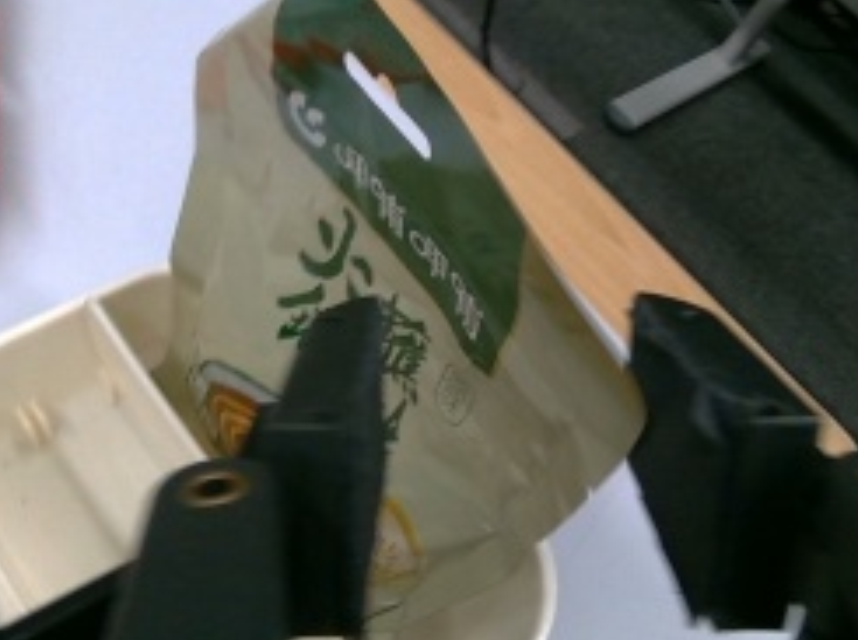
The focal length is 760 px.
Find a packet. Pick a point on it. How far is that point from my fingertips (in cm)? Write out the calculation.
Where the fingertips would meet: pixel (503, 348), depth ≈ 11.2 cm
Packet: pixel (344, 208), depth ≈ 14.3 cm
Forward = object depth - fingertip depth = 14.3 - 11.2 = 3.1 cm
Right of the fingertips ≈ -2.7 cm
Down from the fingertips ≈ -2.5 cm
Distance = √(forward² + right² + down²) = √(3.1² + (-2.7)² + (-2.5)²) = 4.8 cm
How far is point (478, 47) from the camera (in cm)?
140.6
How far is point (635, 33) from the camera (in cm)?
157.2
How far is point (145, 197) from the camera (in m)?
0.288
